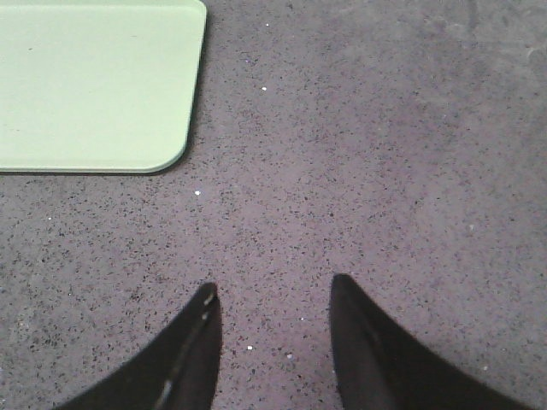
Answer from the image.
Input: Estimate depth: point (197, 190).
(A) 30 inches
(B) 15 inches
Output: (B)
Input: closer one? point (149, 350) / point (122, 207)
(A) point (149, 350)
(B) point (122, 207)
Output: (A)
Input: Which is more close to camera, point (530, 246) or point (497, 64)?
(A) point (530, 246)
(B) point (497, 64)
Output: (A)
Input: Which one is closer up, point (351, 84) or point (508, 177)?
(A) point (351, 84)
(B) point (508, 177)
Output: (B)
